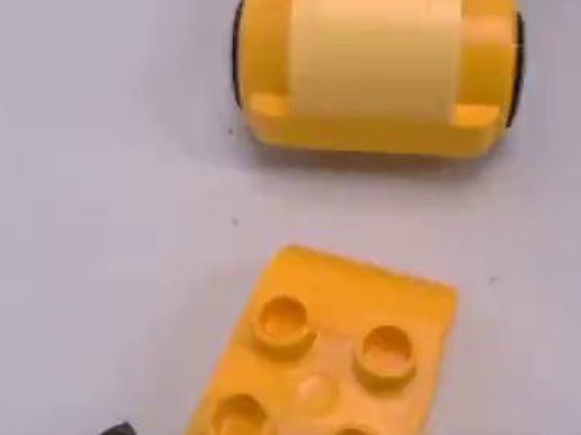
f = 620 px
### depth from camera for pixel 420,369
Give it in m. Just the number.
0.090

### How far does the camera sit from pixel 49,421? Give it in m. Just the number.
0.113

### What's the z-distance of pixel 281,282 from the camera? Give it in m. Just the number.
0.100

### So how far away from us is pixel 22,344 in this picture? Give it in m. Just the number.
0.123

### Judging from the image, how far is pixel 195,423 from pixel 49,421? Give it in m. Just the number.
0.039

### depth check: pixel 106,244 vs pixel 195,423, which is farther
pixel 106,244

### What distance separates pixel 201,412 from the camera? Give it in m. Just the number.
0.088

